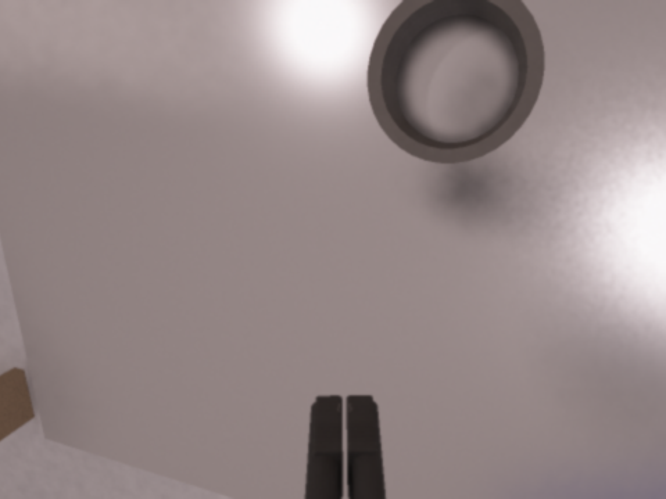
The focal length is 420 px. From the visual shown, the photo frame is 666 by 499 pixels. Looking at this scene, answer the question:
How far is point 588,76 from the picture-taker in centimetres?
24.3

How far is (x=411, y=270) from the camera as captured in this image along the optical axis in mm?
314

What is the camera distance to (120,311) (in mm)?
420

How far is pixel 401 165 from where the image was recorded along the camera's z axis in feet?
0.961

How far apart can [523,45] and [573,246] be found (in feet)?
0.442

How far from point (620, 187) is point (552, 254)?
57mm

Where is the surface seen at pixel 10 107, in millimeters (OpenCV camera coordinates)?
(-282, -124, 384)

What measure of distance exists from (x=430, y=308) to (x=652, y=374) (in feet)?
0.513

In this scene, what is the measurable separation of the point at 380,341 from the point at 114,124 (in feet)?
0.924

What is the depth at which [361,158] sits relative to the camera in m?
0.300

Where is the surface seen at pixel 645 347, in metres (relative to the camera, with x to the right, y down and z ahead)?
(0.213, 0.067, 0.279)

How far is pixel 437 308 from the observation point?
1.040 feet

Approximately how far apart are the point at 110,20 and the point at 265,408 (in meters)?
0.348

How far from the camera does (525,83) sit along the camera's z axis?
214 mm

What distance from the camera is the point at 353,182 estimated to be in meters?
0.308

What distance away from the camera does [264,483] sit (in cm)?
43.3

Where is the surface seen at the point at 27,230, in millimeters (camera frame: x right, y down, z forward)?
(-296, -18, 424)
